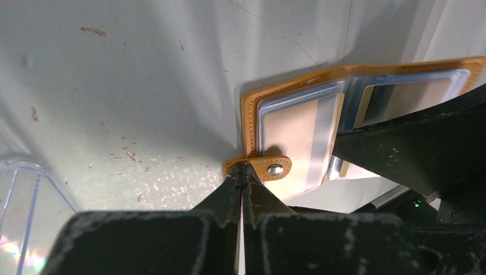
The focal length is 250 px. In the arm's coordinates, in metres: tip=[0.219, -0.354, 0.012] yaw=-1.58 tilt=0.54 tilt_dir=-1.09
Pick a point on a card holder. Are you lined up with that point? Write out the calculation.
Card holder: pixel (296, 112)
Where the gripper would land: (238, 164)
Offset right in the picture ≈ 0.034 m
Offset up in the picture ≈ 0.032 m
Picture right, in the arm's axes = (cos(yaw), sin(yaw)) = (cos(-1.58), sin(-1.58)) = (-0.009, -1.000)
Picture up, in the arm's axes = (-sin(yaw), cos(yaw)) = (1.000, -0.009)
Move = offset right * picture right + offset up * picture up = 0.034 * (-0.009, -1.000) + 0.032 * (1.000, -0.009) = (0.032, -0.034) m
New position = tip + move = (0.219, -0.354) + (0.032, -0.034) = (0.251, -0.388) m
Distance to move = sqrt(0.032^2 + (-0.034)^2) = 0.047 m
Lined up (within 0.02 m)? 0.047 >= 0.02, so no
